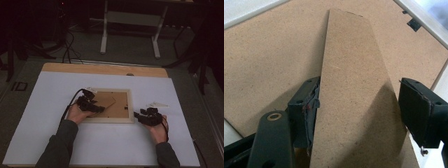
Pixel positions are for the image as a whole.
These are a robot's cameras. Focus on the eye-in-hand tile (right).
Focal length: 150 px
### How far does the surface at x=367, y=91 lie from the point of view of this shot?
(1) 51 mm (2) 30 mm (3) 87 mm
(3)

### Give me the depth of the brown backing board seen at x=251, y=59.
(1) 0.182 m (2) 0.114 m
(2)

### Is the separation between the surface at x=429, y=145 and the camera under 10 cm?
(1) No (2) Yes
(2)

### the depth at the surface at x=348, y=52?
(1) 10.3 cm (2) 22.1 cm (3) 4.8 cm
(1)

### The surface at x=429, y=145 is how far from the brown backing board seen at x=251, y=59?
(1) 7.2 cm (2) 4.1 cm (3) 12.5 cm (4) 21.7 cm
(3)

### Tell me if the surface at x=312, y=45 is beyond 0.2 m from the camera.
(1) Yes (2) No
(2)

